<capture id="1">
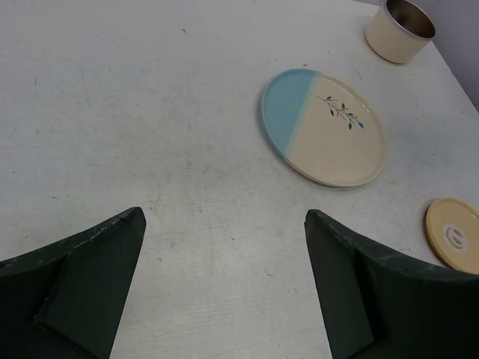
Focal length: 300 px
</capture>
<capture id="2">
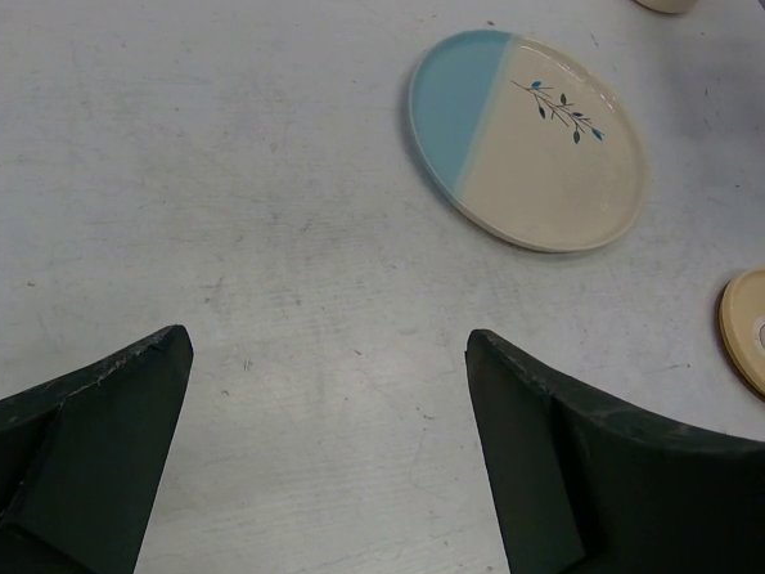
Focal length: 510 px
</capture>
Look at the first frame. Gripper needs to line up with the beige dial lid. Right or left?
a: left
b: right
b: right

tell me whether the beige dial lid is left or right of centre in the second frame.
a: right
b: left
a: right

